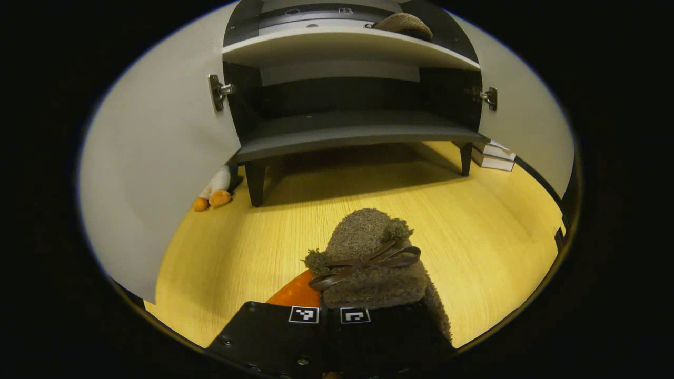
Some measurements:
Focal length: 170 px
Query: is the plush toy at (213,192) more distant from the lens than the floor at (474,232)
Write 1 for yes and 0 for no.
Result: 1
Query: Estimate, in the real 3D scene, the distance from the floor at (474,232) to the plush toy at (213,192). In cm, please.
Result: 47 cm
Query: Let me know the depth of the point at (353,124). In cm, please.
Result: 25 cm
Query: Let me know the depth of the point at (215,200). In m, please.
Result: 0.27 m
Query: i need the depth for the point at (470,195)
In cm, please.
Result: 25 cm
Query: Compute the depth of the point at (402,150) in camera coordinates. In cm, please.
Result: 40 cm
